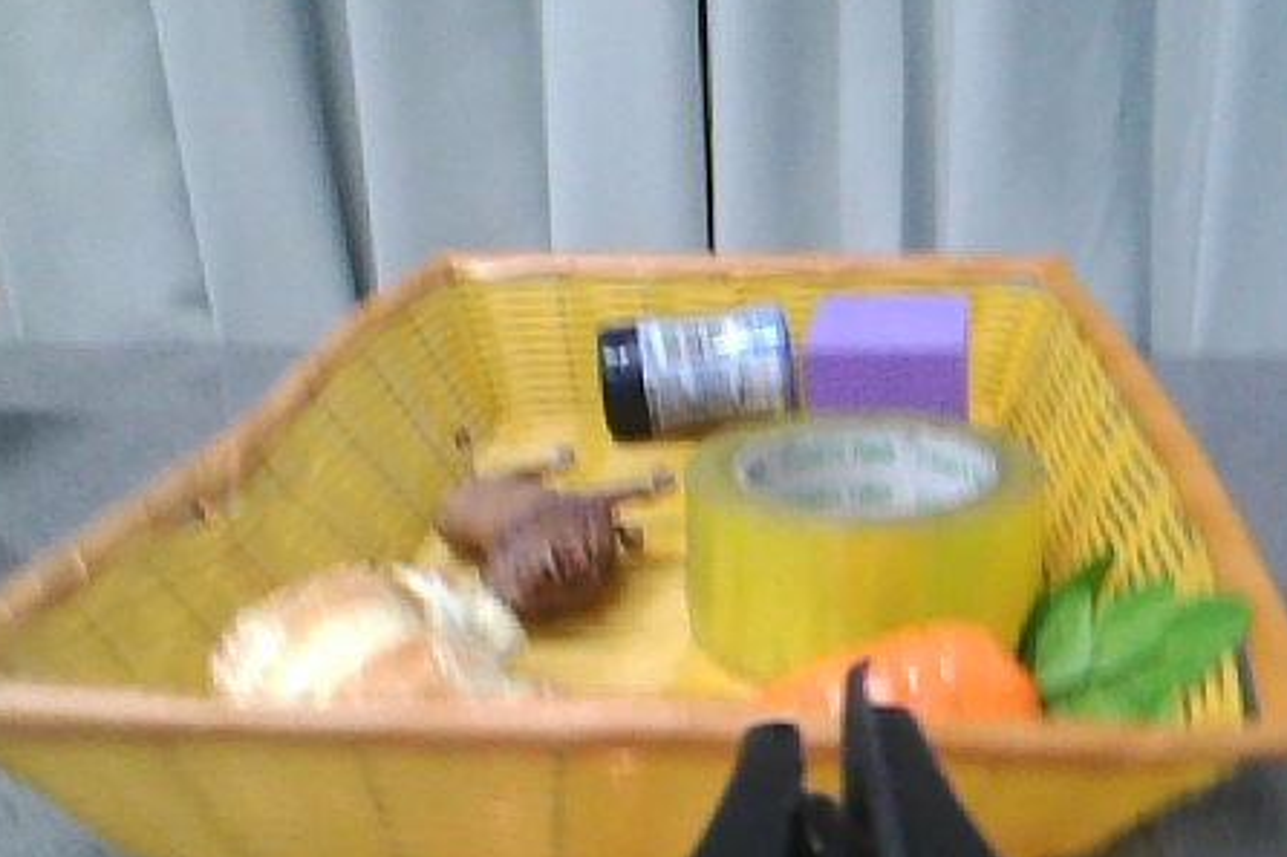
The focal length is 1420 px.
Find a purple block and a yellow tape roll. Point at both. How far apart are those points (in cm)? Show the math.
Purple block: pixel (884, 353), depth: about 52.0 cm
Yellow tape roll: pixel (838, 529), depth: about 38.9 cm
Gap in the image plane: about 5.9 cm
Depth gap = 52.0 - 38.9 = 13.1 cm
Total distance = sqrt(gap in the image plane^2 + depth gap^2) = sqrt(5.9^2 + 13.1^2) = 14.4 cm
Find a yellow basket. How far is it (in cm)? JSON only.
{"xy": [569, 800], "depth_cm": 28.9}
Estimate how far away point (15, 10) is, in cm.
75.6
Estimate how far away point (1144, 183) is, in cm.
77.5
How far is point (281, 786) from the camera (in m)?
0.291
